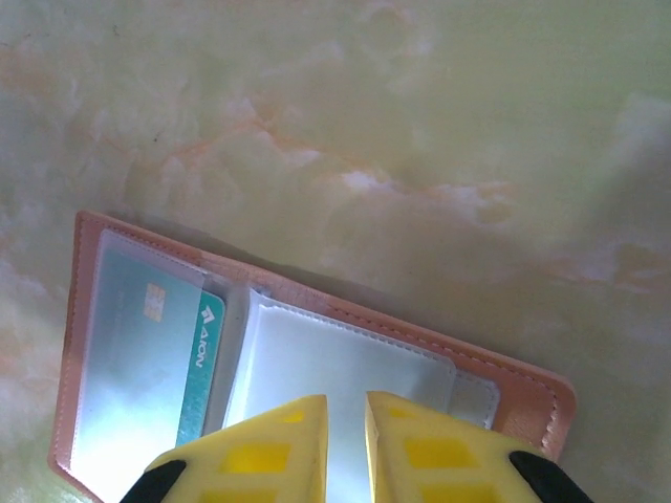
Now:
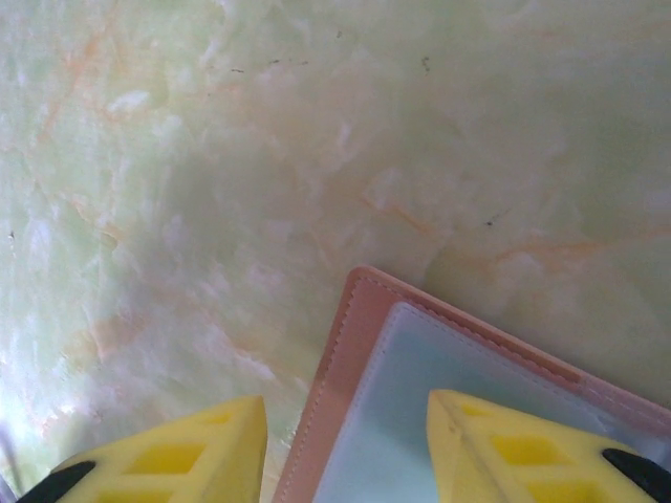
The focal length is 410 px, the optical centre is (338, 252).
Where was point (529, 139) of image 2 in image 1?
[170, 77]
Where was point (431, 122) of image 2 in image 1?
[121, 72]
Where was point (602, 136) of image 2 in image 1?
[203, 70]
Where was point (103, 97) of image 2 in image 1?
out of view
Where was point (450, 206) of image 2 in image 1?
[135, 131]
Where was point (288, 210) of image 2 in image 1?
[45, 152]
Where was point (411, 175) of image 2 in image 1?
[113, 112]
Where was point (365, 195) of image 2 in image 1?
[89, 132]
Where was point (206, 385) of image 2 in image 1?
out of view
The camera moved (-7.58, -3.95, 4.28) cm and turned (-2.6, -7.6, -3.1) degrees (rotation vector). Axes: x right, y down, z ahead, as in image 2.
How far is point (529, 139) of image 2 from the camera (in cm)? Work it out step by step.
Same point in image 1: (170, 77)
Lens distortion: small
With the camera's turn undone = (170, 77) rotated by (2.6, 7.6, 3.1) degrees = (238, 55)
Disparity in x = 238 − 529 = -291 px
Pixels from centre = 238 − 338 = -100 px
Depth = (focal length × move right − pixels from centre × move ahead) ÷ disparity = (410 × (-7.58) − (-100) × 4.28) ÷ (-291) = (-3107.8 − (-428)) ÷ (-291) = -2679.8 ÷ (-291) = 9.2 cm
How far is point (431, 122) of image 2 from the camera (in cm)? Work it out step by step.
Same point in image 1: (121, 72)
Lens distortion: small
With the camera's turn undone = (121, 72) rotated by (2.6, 7.6, 3.1) degrees = (193, 51)
Disparity in x = 193 − 431 = -238 px
Pixels from centre = 193 − 338 = -145 px
Depth = (focal length × move right − pixels from centre × move ahead) ÷ disparity = (410 × (-7.58) − (-145) × 4.28) ÷ (-238) = (-3107.8 − (-620.6)) ÷ (-238) = -2487.2 ÷ (-238) = 10.5 cm
